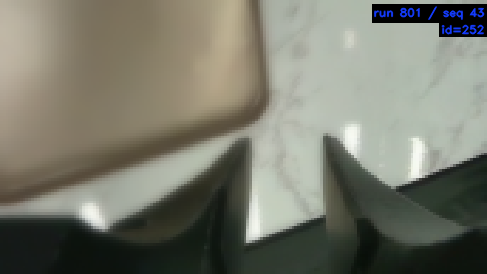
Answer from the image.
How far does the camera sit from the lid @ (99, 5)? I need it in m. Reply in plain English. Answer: Close to 0.219 meters.
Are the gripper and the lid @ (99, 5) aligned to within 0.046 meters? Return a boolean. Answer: false
